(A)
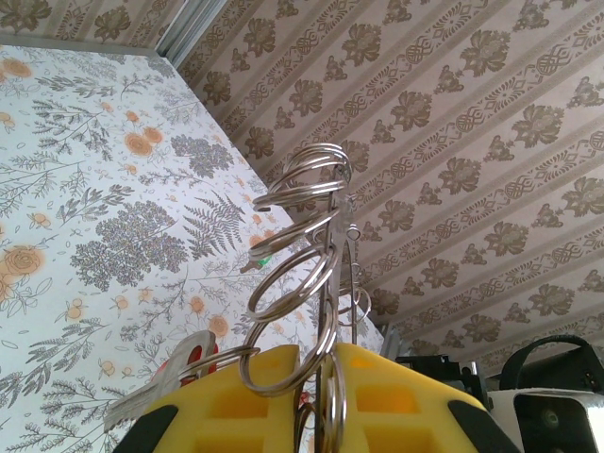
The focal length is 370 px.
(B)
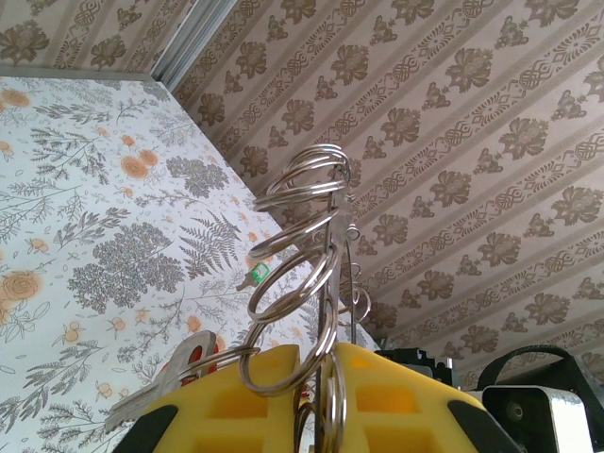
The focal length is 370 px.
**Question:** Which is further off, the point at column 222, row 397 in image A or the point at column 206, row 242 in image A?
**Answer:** the point at column 206, row 242 in image A

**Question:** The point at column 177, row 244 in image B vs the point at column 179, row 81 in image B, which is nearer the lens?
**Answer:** the point at column 177, row 244 in image B

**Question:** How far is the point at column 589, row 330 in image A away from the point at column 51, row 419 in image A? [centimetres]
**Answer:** around 79.9 centimeters

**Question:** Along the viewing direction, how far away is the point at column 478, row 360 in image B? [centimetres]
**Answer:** around 73.7 centimeters

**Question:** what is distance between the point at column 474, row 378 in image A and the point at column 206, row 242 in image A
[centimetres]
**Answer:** around 39.6 centimeters

